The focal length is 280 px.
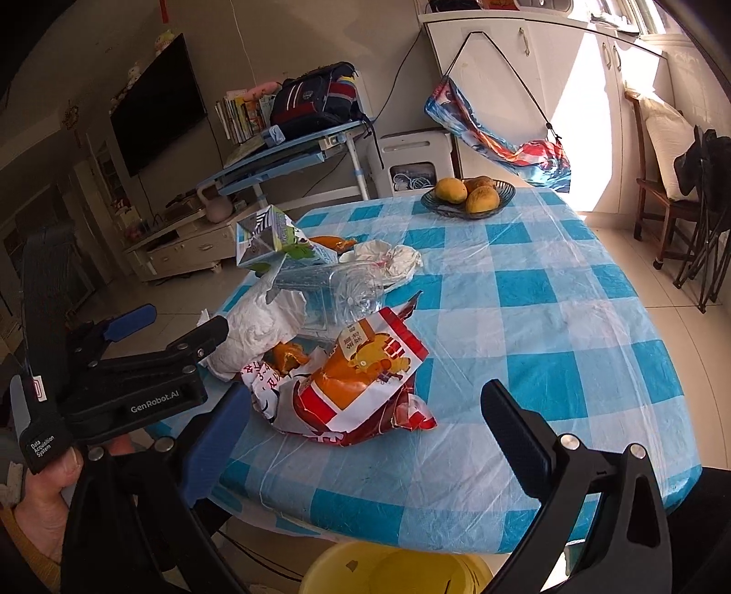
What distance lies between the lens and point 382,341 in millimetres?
153

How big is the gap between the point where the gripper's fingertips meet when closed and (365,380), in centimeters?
3.0

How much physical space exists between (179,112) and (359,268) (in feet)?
6.646

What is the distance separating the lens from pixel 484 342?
0.663ft

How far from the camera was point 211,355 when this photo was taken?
8.71 inches

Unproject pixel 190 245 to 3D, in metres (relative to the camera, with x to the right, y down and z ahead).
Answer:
(-1.136, -0.393, 1.534)

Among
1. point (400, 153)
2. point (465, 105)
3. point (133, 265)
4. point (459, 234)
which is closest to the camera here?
point (459, 234)

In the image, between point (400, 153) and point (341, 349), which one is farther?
point (400, 153)

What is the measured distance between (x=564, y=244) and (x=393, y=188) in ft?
3.354

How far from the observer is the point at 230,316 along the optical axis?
0.761ft

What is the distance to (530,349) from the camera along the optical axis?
18.1 cm

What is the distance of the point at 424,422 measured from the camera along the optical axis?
156 mm

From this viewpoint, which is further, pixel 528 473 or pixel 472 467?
pixel 472 467

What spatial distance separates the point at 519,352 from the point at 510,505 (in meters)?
0.111

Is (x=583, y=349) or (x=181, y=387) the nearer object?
(x=181, y=387)

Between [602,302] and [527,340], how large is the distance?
3.63 inches

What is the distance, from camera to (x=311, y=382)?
6.26 inches

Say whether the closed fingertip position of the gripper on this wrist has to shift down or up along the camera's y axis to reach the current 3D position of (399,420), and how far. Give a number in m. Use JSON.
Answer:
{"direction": "down", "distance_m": 0.029}

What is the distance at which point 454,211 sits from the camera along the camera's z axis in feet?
1.219

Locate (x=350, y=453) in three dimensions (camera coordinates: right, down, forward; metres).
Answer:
(-0.010, 0.093, 0.160)

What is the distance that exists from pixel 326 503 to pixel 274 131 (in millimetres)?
1100

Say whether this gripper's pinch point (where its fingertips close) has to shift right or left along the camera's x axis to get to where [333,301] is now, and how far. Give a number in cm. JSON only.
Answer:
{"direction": "left", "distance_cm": 2.4}

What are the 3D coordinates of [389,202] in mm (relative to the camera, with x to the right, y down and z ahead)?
(42, -188, 486)

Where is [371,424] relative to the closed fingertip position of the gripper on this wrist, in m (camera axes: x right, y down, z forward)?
(0.002, 0.033, 0.027)

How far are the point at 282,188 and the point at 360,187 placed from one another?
58.1 centimetres

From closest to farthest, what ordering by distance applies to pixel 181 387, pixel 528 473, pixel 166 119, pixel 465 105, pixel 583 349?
pixel 528 473
pixel 181 387
pixel 583 349
pixel 465 105
pixel 166 119

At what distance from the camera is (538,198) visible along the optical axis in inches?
14.42
